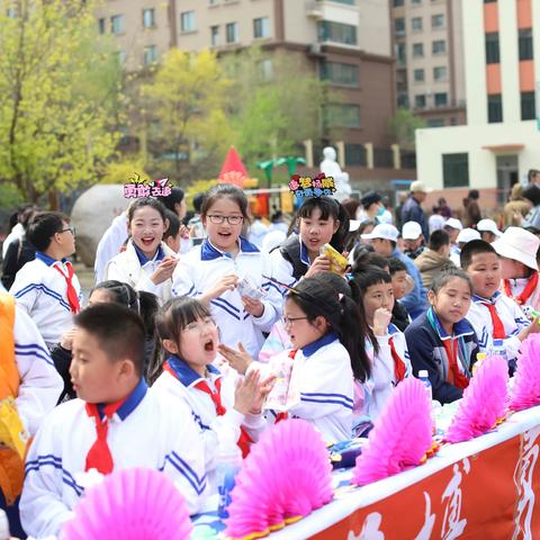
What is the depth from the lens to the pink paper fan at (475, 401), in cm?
418.0
